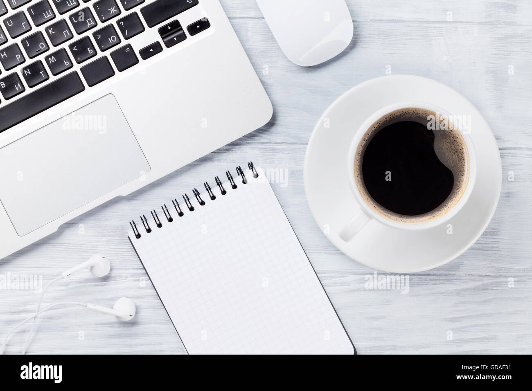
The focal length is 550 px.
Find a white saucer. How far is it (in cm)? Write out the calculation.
Location: (343, 201)
Edges: (329, 107), (462, 252)
Size in pixels = √((462 - 329)² + (252 - 107)²) = 197 px
True size ≈ 13.4 cm
Depth = focal length × true size / size in pixels = 550 × 13.4 / 197 = 37.4 cm
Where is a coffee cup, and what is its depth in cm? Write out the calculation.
Location: (409, 167)
Edges: (339, 235), (465, 115)
Size in pixels = √((465 - 339)² + (235 - 115)²) = 174 px
True size ≈ 11.7 cm
Depth = focal length × true size / size in pixels = 550 × 11.7 / 174 = 37.0 cm
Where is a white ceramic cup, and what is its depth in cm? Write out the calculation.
Location: (371, 212)
Edges: (340, 238), (462, 113)
Size in pixels = √((462 - 340)² + (238 - 113)²) = 175 px
True size ≈ 11.1 cm
Depth = focal length × true size / size in pixels = 550 × 11.1 / 175 = 34.9 cm
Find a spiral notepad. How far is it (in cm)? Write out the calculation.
Location: (236, 273)
Edges: (163, 206), (352, 353)
Size in pixels = √((352 - 163)² + (353 - 206)²) = 239 px
True size ≈ 17.5 cm
Depth = focal length × true size / size in pixels = 550 × 17.5 / 239 = 40.3 cm
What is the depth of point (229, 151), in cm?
40.4
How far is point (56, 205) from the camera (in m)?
0.382
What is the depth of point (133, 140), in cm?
38.0
